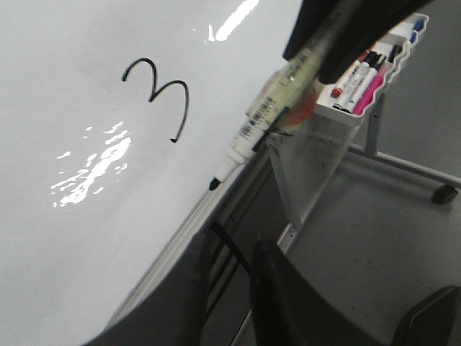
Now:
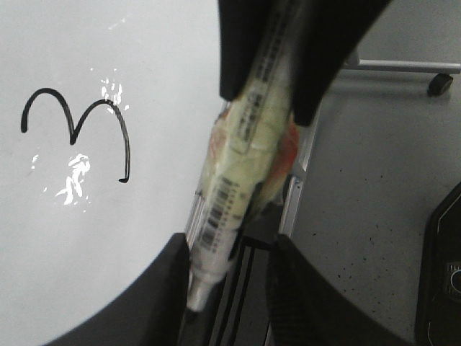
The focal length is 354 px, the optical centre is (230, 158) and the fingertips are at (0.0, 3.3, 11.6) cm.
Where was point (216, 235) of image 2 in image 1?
[251, 129]
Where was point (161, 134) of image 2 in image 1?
[210, 120]
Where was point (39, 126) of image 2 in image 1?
[134, 81]
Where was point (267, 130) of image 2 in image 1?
[303, 76]
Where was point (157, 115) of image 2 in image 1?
[212, 106]
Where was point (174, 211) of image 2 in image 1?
[199, 177]
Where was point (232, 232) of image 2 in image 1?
[261, 131]
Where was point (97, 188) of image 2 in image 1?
[154, 139]
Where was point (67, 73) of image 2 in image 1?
[164, 55]
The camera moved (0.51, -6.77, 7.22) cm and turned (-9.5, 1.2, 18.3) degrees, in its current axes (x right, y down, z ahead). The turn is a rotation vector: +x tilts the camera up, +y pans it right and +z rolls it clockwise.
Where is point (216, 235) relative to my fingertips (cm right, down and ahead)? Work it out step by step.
In image 1: (251, 129)
Lens distortion: small
Without the rotation = (251, 129) rotated by (9.5, -1.2, -18.3) degrees = (224, 65)
Parallax in y = 65 - 235 = -170 px
Pixels from centre = 65 - 158 = -93 px
Depth = (focal length * move down - pixels from centre * move ahead) / parallax = (354 * (-6.77) - (-93) * 7.22) / (-170) = (-2396.58 - (-671.46)) / (-170) = -1725.12 / (-170) = 10.1 cm
Right of the camera = (x - centre x) * depth / focal length = (216 - 230) * 10.1 / 354 = -0.4 cm
Down from the camera = (y - centre y) * depth / focal length = (235 - 158) * 10.1 / 354 = 2.2 cm
Offset = (right, down, depth) - fingertips = (-0.4, 2.2, 10.1) - (0.0, 3.3, 11.6) = (-0.4, -1.1, -1.5) cm
Is that point where the fingertips would close? maybe
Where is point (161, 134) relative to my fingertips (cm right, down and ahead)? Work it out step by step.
In image 1: (210, 120)
Lens distortion: small
Without the rotation = (210, 120) rotated by (9.5, -1.2, -18.3) degrees = (181, 70)
Parallax in y = 70 - 134 = -64 px
Pixels from centre = 70 - 158 = -88 px
Depth = (focal length * move down - pixels from centre * move ahead) / parallax = (354 * (-6.77) - (-88) * 7.22) / (-64) = (-2396.58 - (-635.36)) / (-64) = -1761.22 / (-64) = 27.5 cm
Right of the camera = (x - centre x) * depth / focal length = (161 - 230) * 27.5 / 354 = -5.4 cm
Down from the camera = (y - centre y) * depth / focal length = (134 - 158) * 27.5 / 354 = -1.9 cm
Offset = (right, down, depth) - fingertips = (-5.4, -1.9, 27.5) - (0.0, 3.3, 11.6) = (-5.4, -5.2, 15.9) cm
Is that point where the fingertips would close? no
